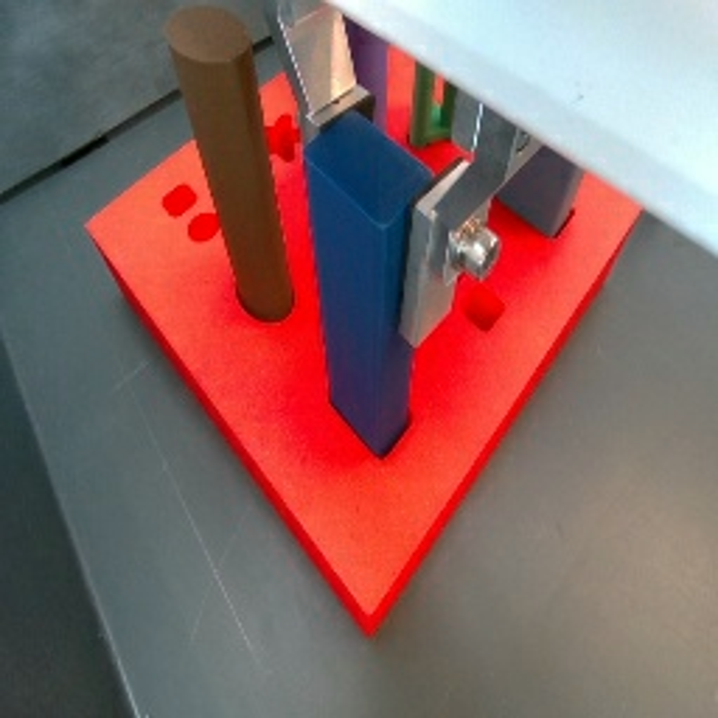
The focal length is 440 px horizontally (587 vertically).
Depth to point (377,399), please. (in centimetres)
16.0

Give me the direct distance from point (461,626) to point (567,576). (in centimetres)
5.8

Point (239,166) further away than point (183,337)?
Nope.

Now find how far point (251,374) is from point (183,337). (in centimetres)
4.0

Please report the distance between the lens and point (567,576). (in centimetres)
21.6

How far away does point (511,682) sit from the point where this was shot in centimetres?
19.8

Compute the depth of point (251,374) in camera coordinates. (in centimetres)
21.3

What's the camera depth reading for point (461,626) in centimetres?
20.8

